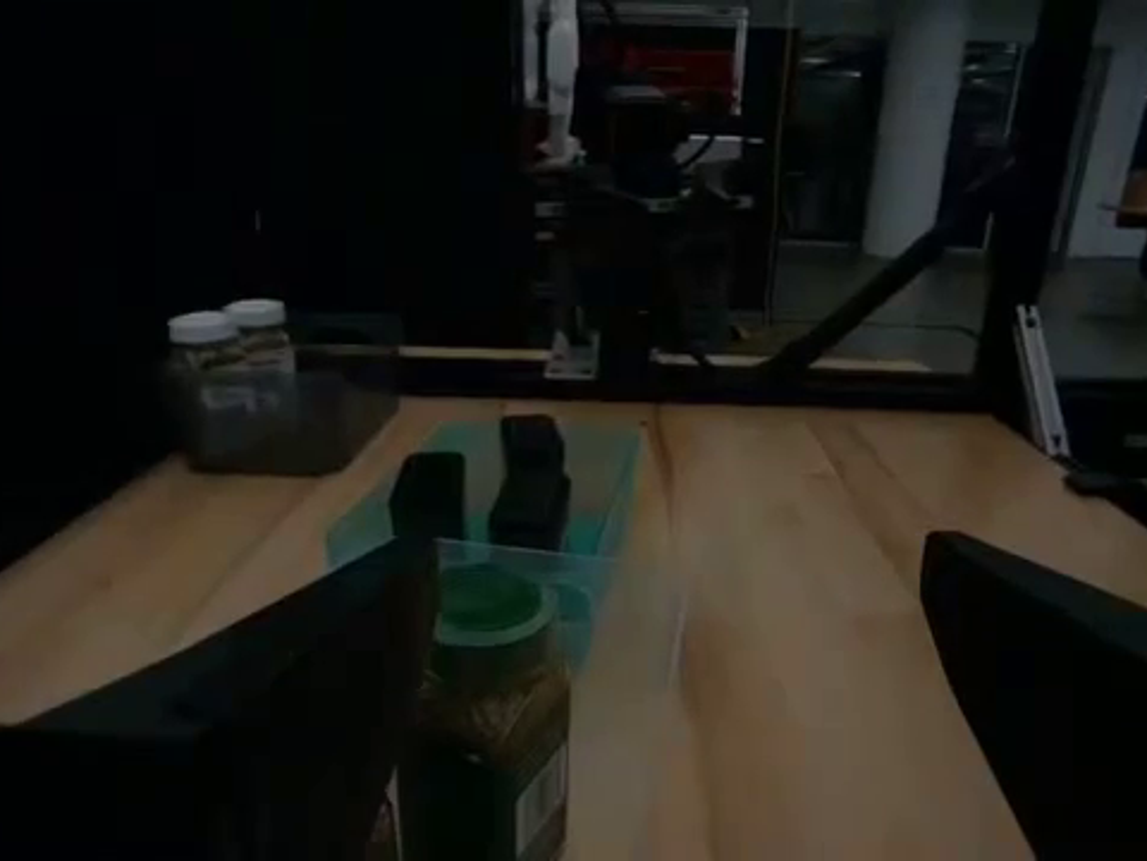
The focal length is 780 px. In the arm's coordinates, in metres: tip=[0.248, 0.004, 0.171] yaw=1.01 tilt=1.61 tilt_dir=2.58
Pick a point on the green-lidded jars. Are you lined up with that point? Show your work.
Green-lidded jars: at (488, 694)
Where the gripper would land if lowered vertically: below the image
Error right in the image ≈ -0.044 m
Error up in the image ≈ 0.083 m
Image right, in the arm's axes = (cos(yaw), sin(yaw)) = (cos(1.01), sin(1.01)) = (0.532, 0.847)
Image up, in the arm's axes = (-sin(yaw), cos(yaw)) = (-0.847, 0.532)
Move = error right × image right + error up × image up = -0.044 × (0.532, 0.847) + 0.083 × (-0.847, 0.532) = (-0.094, 0.007) m
Goal = tip + move = (0.248, 0.004) + (-0.094, 0.007) = (0.154, 0.011) m
Length of the move = √((-0.094)² + 0.007²) = 0.094 m
Lined up (within 0.02 m)? 0.094 ≥ 0.02, so no
